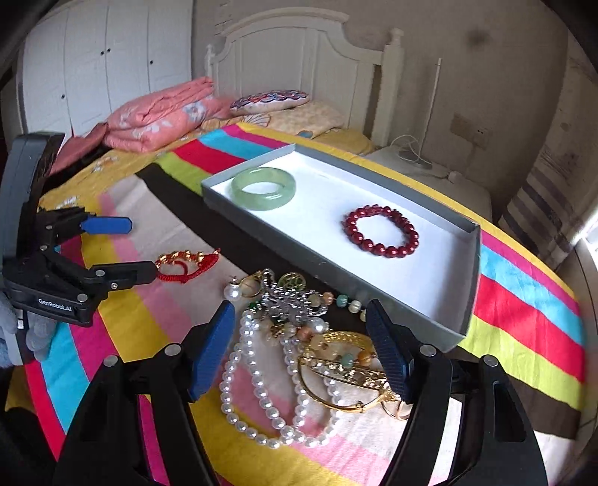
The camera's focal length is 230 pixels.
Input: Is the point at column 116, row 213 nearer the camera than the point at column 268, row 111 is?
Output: Yes
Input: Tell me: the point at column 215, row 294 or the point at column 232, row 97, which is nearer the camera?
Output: The point at column 215, row 294
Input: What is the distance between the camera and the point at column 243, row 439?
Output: 9.9 centimeters
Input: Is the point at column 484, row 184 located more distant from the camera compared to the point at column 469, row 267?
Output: Yes
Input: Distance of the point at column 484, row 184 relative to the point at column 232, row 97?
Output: 164.7 centimeters
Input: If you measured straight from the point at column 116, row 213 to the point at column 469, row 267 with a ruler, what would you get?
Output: 42.9 centimeters
